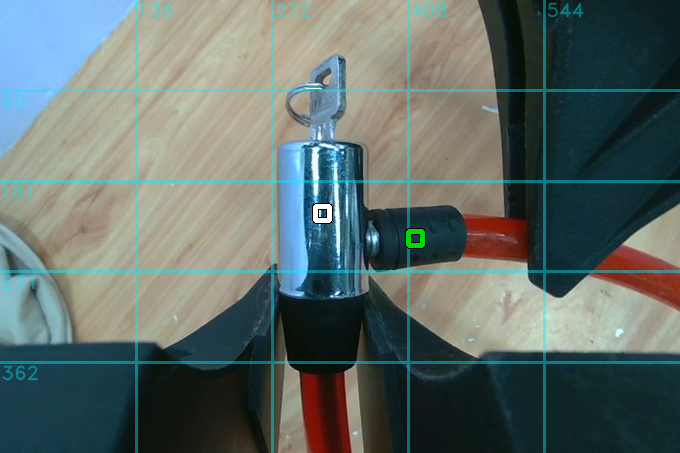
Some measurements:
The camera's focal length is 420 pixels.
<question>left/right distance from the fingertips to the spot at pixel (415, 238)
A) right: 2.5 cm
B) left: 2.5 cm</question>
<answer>A</answer>
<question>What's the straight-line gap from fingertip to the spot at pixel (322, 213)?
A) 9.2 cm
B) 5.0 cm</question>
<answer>B</answer>
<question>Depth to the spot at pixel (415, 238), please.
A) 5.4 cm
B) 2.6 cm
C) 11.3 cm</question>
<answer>C</answer>
